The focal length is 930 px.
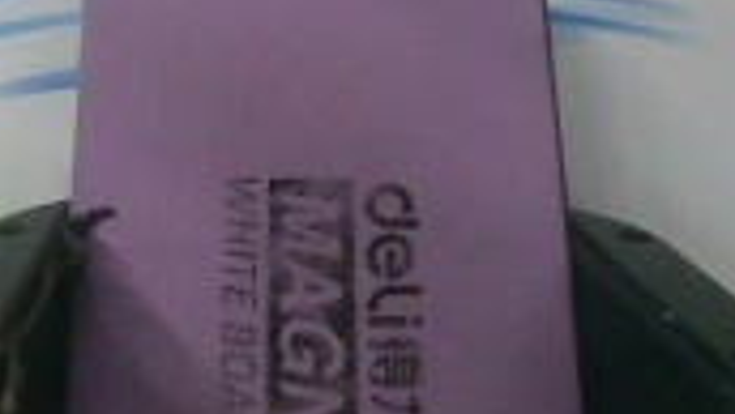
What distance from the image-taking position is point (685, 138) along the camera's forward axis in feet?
0.432

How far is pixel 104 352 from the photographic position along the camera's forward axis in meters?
0.083

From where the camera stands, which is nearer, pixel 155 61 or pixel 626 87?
pixel 155 61

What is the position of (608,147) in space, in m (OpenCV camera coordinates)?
(0.031, -0.008, 0.130)

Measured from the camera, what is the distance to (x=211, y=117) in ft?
0.292

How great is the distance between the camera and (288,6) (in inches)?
3.63

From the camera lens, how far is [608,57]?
13.4 cm

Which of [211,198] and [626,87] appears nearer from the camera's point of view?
[211,198]

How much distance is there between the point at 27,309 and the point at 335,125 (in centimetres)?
3.3

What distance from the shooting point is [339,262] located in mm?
86

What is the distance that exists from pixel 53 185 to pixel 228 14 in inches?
1.80

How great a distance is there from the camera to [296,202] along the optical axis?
0.087 metres

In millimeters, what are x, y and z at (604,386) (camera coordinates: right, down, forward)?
(20, 16, 84)

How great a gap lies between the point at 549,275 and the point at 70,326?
0.044 metres

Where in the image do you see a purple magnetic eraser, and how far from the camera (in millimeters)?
(318,249), 86 millimeters

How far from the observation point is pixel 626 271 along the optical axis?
0.085 meters
